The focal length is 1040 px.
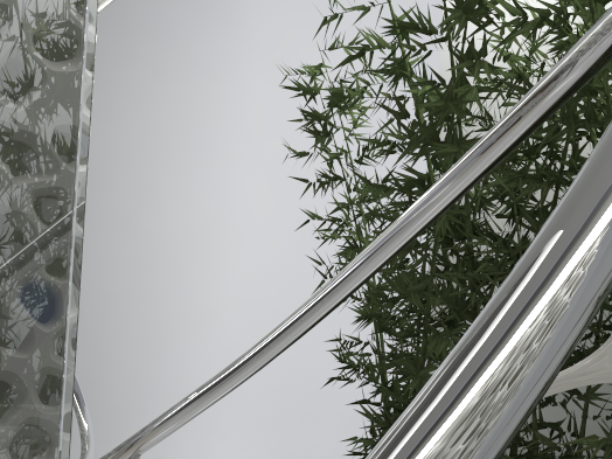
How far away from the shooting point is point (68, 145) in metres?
1.43

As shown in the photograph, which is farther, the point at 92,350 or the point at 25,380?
the point at 92,350

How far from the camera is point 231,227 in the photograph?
9.07 meters

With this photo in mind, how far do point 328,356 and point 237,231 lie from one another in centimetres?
145

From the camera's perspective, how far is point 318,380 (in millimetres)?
9423

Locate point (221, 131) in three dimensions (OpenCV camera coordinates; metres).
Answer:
(-0.74, -0.85, 9.05)

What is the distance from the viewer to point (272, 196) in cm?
926

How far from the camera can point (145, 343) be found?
8.67 meters

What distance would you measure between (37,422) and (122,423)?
24.2ft

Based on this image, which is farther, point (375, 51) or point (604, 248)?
point (375, 51)

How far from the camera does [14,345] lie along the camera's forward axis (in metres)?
1.38

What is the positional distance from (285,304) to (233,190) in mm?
1127

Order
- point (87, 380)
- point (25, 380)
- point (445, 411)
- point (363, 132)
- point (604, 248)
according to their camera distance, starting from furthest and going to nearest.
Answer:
point (363, 132), point (87, 380), point (25, 380), point (604, 248), point (445, 411)

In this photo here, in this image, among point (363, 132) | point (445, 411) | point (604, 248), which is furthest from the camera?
point (363, 132)

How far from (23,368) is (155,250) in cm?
741

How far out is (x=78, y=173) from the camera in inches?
56.4

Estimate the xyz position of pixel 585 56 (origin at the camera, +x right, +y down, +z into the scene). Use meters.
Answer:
(0.43, -0.27, 1.67)

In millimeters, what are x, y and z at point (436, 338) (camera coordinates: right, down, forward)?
(464, 390, 3738)

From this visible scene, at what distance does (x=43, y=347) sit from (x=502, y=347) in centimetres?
92

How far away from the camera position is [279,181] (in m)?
9.30

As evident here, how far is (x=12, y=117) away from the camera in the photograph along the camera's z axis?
1393 mm

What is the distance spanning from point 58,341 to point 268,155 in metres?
7.89

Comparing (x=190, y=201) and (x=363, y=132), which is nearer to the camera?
(x=190, y=201)
